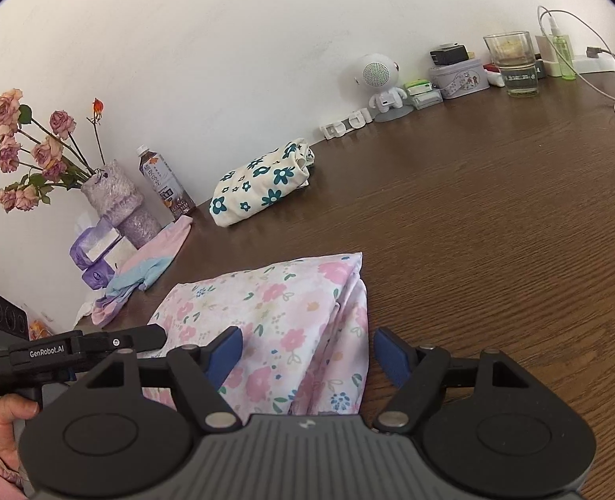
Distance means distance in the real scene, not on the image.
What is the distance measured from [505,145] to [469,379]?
0.29m

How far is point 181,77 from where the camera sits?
0.54m

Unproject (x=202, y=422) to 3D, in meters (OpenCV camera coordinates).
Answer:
(-0.022, 0.036, 0.052)

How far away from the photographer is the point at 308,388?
115mm

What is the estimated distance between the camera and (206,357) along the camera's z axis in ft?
0.30

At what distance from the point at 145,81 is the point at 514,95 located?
2.472 ft

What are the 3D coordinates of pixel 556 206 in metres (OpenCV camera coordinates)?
(0.186, -0.035, 0.161)

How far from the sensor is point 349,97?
0.55 m

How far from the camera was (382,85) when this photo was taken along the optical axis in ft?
1.55

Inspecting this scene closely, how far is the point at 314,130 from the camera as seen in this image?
0.60m

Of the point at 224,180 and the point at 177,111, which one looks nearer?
the point at 224,180

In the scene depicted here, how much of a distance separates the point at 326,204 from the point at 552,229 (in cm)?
24.1

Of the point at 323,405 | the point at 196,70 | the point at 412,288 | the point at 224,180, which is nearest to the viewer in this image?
the point at 323,405

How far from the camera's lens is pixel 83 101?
0.55 meters

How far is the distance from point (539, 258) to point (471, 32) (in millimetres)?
578

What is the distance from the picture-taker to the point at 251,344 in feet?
0.43

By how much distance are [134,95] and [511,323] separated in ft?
2.61

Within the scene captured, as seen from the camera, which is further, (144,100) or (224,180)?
(144,100)

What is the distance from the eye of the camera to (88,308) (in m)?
0.55

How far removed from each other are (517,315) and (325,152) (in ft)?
1.48

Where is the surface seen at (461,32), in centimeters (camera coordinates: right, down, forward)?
(31.7, -45.6, 42.7)

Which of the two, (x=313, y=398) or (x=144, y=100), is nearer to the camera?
(x=313, y=398)

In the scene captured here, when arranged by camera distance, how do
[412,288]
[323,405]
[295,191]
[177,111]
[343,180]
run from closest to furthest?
1. [323,405]
2. [412,288]
3. [343,180]
4. [295,191]
5. [177,111]
